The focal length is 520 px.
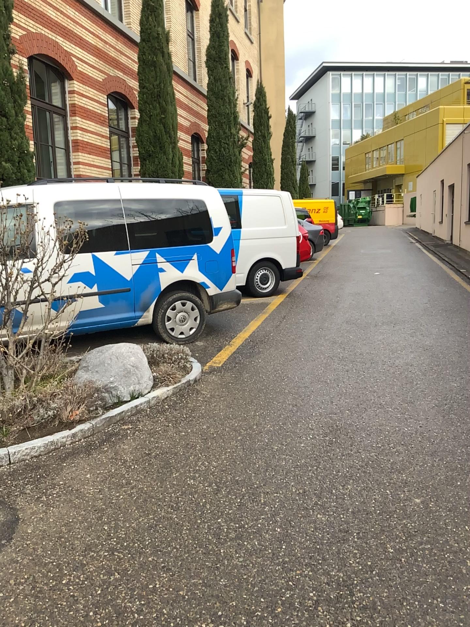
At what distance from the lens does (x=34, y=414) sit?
3527 millimetres

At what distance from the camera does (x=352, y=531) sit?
2506 mm

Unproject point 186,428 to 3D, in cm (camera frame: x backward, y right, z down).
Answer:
(-372, -34, 87)

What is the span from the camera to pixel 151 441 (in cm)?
353

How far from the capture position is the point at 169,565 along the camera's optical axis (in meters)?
2.28

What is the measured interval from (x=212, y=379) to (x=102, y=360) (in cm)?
105

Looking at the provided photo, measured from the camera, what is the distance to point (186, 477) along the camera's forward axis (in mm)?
3029

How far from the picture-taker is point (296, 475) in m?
3.04

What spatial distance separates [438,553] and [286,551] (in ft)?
2.24

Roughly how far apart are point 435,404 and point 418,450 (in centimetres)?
82

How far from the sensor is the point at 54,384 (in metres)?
3.82

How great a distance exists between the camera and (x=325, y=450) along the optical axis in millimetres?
3324

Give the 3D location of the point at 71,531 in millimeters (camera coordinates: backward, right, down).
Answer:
(-2535, -793, 1094)

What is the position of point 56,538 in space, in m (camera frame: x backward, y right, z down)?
(-2.48, -0.85, 1.10)

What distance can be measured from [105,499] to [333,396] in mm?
2068

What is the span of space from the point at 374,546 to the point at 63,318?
2.80 m

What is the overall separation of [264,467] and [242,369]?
1.82 m

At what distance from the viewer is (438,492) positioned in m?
2.83
